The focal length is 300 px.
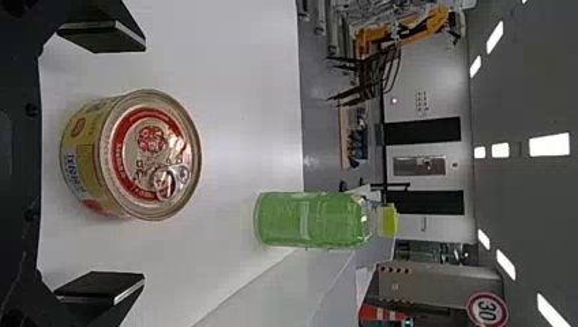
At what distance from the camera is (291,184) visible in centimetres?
45.0

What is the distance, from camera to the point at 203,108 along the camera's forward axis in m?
0.27

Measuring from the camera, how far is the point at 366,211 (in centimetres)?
30.8

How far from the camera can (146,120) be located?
0.17 m

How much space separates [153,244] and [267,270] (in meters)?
0.18

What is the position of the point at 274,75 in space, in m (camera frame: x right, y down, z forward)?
(-0.020, -0.121, 0.411)

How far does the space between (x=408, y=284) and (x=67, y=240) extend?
8.60 metres

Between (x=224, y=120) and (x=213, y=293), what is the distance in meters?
0.16

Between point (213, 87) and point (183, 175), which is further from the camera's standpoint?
point (213, 87)

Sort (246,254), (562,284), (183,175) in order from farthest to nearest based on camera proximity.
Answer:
(562,284)
(246,254)
(183,175)

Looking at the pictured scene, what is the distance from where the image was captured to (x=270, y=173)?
389mm

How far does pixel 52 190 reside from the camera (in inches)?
5.88

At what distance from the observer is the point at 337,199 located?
1.023ft

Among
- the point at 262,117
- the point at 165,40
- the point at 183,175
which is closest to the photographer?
the point at 183,175

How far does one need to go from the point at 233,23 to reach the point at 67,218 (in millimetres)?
250

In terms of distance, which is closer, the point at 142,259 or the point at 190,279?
the point at 142,259

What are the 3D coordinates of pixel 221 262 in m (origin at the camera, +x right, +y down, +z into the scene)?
(-0.064, 0.095, 0.278)

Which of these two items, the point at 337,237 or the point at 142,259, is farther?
the point at 337,237

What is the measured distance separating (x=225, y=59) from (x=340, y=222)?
205 millimetres

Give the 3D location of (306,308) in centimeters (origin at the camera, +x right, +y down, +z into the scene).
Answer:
(1.4, 12.5, 25.2)

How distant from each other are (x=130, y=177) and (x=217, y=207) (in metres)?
0.13

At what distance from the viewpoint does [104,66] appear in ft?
0.59

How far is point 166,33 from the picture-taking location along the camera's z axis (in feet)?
0.75
